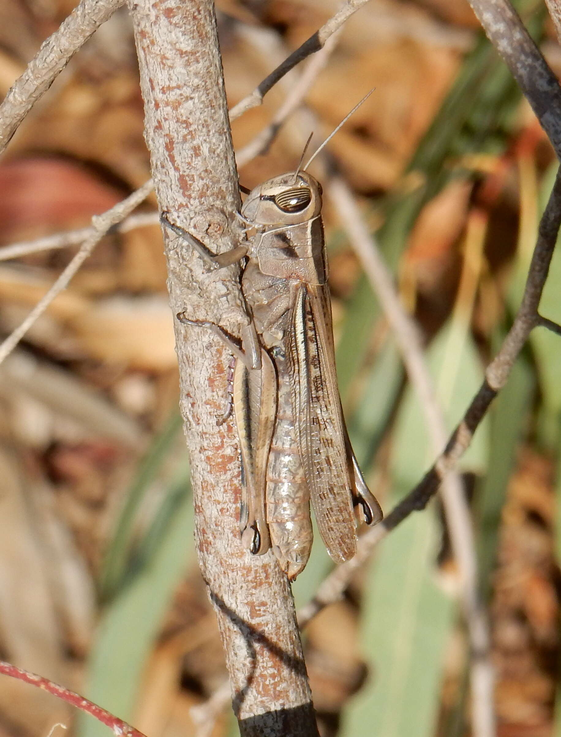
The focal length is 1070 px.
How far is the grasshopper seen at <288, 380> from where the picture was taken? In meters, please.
0.126
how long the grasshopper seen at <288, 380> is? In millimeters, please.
46
